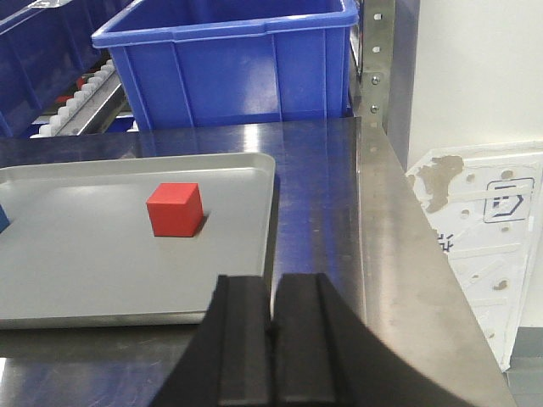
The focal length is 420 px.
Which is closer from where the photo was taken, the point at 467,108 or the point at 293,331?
the point at 293,331

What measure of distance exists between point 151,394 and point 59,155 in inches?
15.32

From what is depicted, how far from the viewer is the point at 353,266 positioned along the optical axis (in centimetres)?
31.5

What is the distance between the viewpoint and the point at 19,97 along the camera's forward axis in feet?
2.372

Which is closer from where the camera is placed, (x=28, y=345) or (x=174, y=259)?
(x=28, y=345)

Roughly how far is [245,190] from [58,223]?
0.570 ft

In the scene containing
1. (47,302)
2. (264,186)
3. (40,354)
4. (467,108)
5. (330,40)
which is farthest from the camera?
(467,108)

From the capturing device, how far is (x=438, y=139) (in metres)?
0.824

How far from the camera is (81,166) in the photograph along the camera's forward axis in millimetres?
460

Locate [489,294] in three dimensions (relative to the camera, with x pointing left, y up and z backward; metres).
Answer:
(-0.513, -0.251, -1.001)

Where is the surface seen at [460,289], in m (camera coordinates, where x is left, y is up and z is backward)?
(-0.128, -0.069, -0.287)

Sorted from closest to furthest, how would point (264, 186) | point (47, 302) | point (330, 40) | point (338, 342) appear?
point (338, 342) → point (47, 302) → point (264, 186) → point (330, 40)

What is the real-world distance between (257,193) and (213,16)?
2.110 ft

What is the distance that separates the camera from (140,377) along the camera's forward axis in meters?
0.245

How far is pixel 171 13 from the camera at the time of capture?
0.828 metres

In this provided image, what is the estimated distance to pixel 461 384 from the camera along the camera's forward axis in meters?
0.229

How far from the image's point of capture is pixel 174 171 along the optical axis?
1.512 feet

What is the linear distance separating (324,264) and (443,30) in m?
0.562

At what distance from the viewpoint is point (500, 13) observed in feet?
2.297

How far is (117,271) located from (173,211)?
0.204ft

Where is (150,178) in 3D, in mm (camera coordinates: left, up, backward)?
(129, 10, -453)

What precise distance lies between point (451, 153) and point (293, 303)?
0.826m
